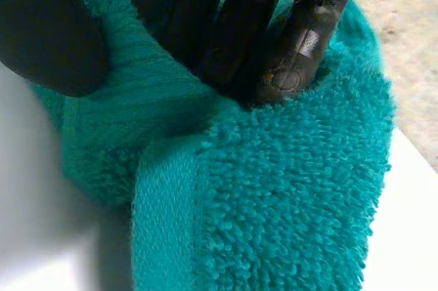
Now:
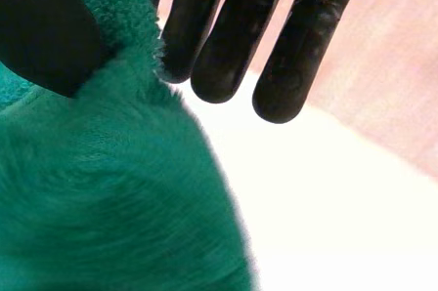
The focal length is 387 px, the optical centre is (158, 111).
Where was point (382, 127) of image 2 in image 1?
[430, 105]
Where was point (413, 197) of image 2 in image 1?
[433, 178]
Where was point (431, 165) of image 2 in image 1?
out of view
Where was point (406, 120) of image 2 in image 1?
out of view
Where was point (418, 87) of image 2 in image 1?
out of view
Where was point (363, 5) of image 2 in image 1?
out of view
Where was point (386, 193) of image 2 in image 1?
[414, 165]
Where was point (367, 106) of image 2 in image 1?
[423, 80]
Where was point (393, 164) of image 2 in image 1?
[424, 144]
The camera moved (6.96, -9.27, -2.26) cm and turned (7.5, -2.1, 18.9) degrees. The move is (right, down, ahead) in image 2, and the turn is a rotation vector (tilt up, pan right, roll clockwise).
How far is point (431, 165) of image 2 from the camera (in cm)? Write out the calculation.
In image 1: out of view, so can't triangulate
Depth by eye ≈ 54.7 cm
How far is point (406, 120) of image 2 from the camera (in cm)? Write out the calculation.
In image 1: out of view, so can't triangulate
Depth by eye ≈ 54.9 cm
